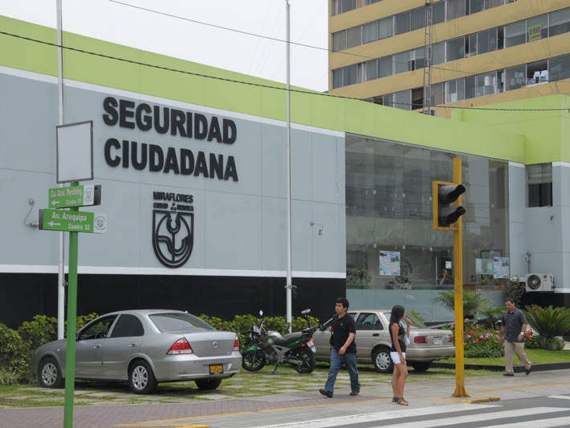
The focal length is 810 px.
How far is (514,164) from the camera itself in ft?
110

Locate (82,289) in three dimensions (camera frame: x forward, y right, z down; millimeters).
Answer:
(19579, -4905, 1833)

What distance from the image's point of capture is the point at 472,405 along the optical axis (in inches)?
539

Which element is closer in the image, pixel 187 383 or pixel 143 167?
pixel 187 383

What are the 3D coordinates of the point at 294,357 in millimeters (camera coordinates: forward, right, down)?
(19204, 220, 3402)

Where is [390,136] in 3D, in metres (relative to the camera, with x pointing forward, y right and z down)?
(28.68, 3.75, -2.74)

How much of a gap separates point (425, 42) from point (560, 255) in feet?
80.6

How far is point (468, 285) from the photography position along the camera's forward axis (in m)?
31.7

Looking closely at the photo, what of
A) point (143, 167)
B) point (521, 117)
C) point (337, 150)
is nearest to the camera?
point (143, 167)

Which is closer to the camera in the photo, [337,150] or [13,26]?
[13,26]

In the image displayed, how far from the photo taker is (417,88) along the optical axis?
5512 centimetres

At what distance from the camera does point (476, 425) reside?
11.1m

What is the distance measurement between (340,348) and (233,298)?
8735 mm

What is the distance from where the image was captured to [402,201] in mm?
29247

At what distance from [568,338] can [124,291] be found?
18.8m

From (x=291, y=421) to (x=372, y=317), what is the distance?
9.13 m

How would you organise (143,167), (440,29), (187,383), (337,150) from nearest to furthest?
(187,383) < (143,167) < (337,150) < (440,29)

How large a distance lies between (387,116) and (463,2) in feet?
92.8

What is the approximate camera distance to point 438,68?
55.1 metres

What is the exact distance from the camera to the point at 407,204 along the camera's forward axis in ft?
96.5

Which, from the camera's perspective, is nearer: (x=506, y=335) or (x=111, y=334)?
(x=111, y=334)

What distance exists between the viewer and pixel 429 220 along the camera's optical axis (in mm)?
30172

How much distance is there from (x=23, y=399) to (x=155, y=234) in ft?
24.1
